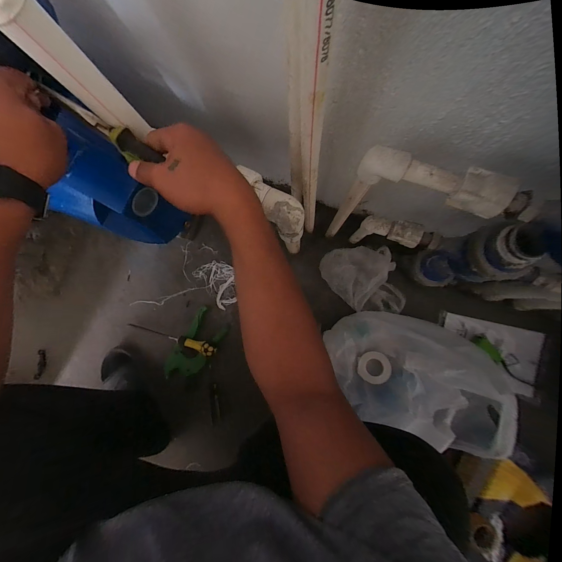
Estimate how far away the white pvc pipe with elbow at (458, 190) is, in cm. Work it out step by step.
Edges: (329, 227), (539, 209)
Actual span ≈ 29.0 cm
Span in pixels = √((539 − 329)² + (227 − 209)²) = 211 px
Focal length ≈ 250 px
Distance from the camera = focal length × actual span / span in pixels = 250 × 29.0 / 211 = 34.4 cm
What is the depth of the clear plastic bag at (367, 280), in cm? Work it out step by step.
Edges: (319, 267), (395, 267)
Actual span ≈ 16.6 cm
Span in pixels = 395 − 319 = 76 px
Distance from the camera = focal length × actual span / span in pixels = 250 × 16.6 / 76 = 54.6 cm
